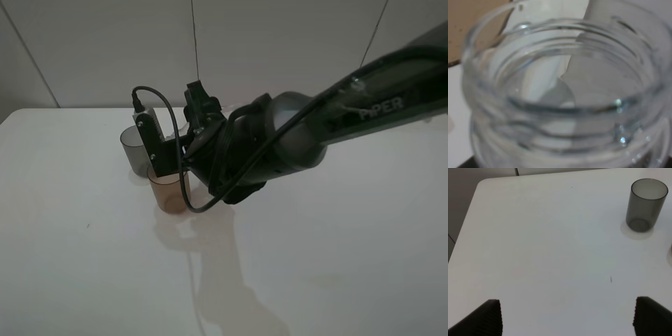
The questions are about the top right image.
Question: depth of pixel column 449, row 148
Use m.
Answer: Around 0.239 m

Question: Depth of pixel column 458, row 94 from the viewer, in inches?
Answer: Around 8.8 in

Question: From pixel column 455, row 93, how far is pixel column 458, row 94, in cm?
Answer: Around 0.5 cm

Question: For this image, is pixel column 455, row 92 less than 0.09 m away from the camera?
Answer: No

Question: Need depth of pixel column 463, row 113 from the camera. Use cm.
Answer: Around 23.9 cm

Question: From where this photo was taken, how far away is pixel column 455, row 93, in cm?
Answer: Around 21.9 cm

